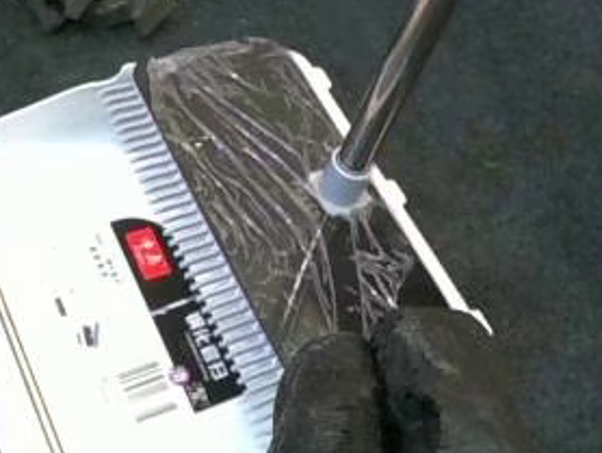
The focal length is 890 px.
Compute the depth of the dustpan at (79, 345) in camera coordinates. 47.0 centimeters.
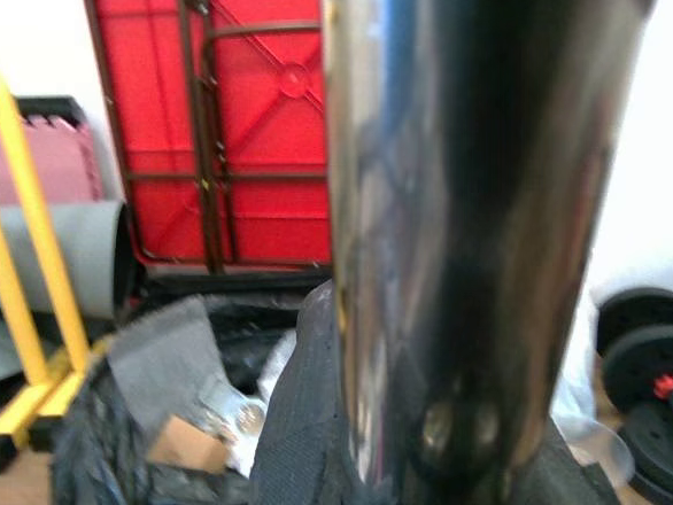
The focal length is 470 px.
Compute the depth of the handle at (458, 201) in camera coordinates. 6.4 centimeters.
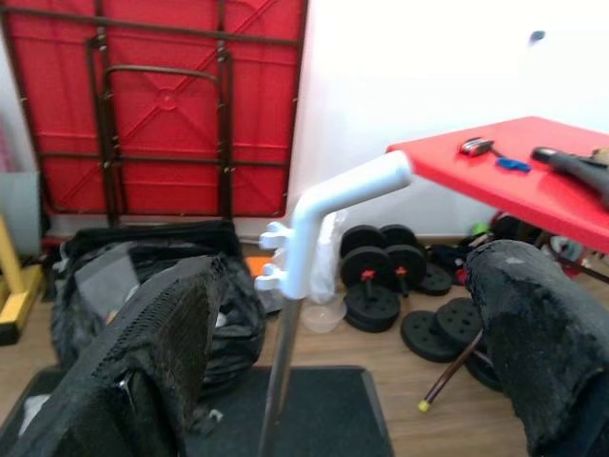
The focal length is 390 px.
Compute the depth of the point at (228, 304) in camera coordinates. 110.9 centimeters.
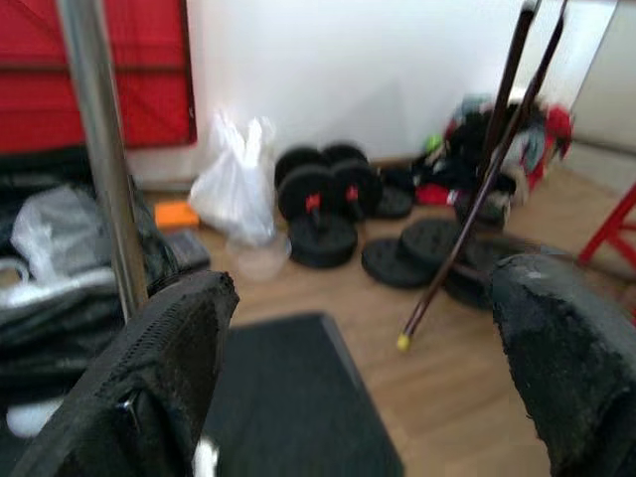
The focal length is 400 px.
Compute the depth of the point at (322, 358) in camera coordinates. 85.5 centimeters.
